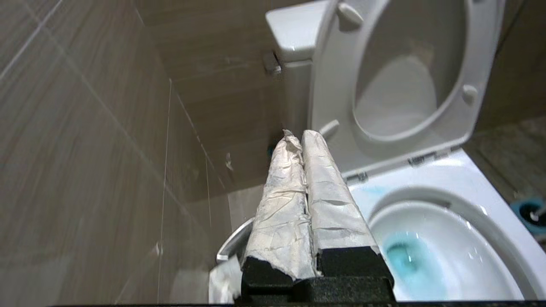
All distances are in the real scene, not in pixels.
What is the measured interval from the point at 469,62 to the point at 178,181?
647 millimetres

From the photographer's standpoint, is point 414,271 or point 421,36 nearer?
point 421,36

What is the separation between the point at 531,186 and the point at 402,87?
84.7cm

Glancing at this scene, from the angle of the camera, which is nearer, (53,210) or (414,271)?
(53,210)

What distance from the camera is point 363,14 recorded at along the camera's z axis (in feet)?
1.417

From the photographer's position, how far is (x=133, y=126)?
48.1 cm

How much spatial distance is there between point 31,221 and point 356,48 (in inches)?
18.55

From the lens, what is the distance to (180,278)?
507 mm

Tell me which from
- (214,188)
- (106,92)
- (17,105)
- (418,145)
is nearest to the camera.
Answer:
(17,105)

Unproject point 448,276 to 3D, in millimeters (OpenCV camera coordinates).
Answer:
(417, 286, 653)

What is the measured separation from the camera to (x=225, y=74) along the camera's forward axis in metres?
0.825

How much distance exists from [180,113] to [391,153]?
1.880 ft

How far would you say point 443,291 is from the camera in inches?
25.26

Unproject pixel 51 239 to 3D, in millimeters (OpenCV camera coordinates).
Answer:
(-199, 75, 248)

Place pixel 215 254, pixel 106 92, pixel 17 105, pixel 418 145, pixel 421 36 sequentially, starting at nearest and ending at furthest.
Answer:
pixel 17 105, pixel 106 92, pixel 421 36, pixel 418 145, pixel 215 254

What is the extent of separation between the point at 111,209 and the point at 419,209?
669mm

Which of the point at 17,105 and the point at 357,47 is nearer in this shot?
the point at 17,105

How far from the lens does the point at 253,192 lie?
1227 mm

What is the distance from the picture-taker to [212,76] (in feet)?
2.672

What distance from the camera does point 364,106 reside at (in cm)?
57.5

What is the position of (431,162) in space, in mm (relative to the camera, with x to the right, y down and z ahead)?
(391, 15, 683)

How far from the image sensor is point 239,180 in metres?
1.159

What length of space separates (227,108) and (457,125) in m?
0.637
